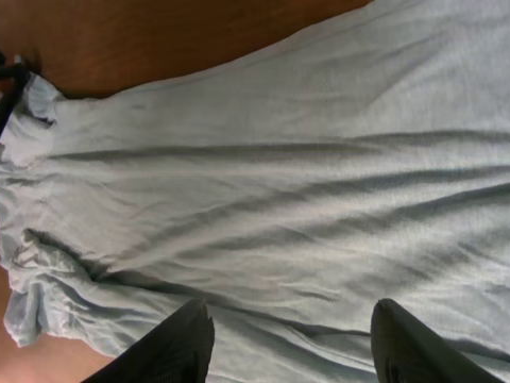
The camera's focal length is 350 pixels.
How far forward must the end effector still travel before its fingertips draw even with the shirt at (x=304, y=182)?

12.9 centimeters from the fingertips.

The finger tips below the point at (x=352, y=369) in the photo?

No.

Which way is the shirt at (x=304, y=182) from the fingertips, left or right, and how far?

Estimate: 0.8 centimeters right.

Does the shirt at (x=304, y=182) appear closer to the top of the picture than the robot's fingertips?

Yes.

